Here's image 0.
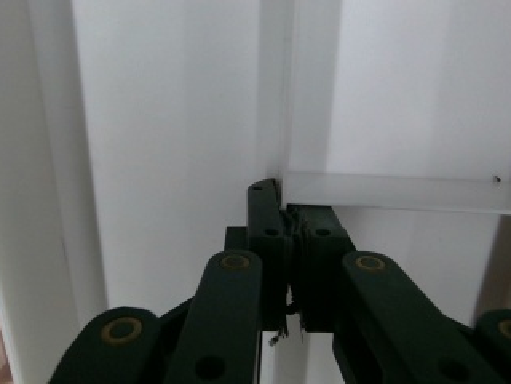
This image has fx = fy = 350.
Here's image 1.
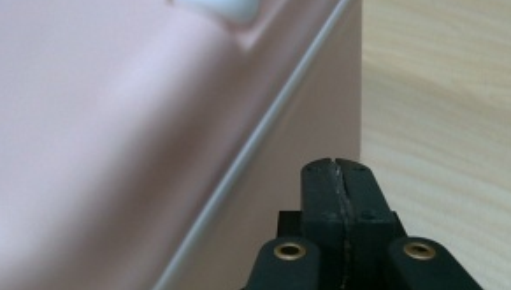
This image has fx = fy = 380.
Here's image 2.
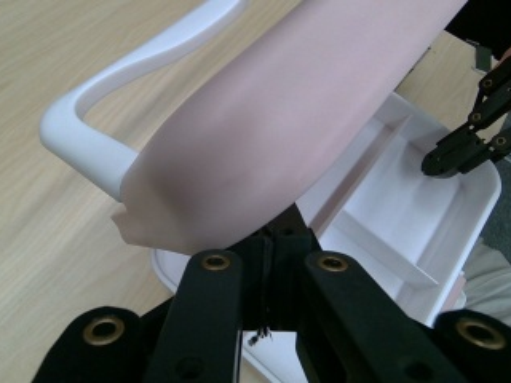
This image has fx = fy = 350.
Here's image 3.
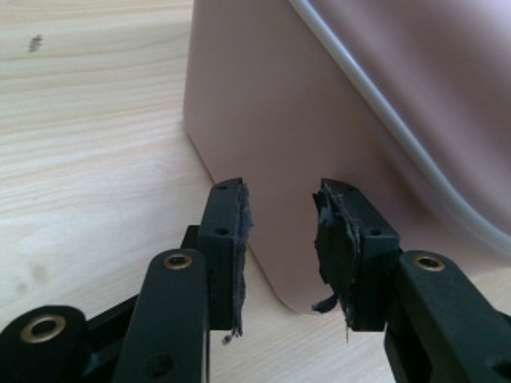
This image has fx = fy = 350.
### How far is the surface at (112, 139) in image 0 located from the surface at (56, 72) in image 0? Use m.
0.038

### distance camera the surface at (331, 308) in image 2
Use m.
0.062

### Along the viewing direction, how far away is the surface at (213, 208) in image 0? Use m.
0.170

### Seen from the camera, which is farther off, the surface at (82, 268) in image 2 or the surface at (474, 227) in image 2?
surface at (82, 268) in image 2

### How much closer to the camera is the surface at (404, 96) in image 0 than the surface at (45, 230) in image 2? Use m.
0.166

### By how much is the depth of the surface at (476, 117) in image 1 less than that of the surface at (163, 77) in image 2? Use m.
0.172

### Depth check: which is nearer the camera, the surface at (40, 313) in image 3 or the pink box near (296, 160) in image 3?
surface at (40, 313) in image 3

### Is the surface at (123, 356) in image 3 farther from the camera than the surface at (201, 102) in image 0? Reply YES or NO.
NO

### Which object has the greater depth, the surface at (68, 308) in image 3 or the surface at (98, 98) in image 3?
surface at (98, 98) in image 3

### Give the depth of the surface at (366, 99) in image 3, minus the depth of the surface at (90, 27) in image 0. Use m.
-0.067

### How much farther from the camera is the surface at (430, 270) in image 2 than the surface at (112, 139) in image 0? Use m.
0.078

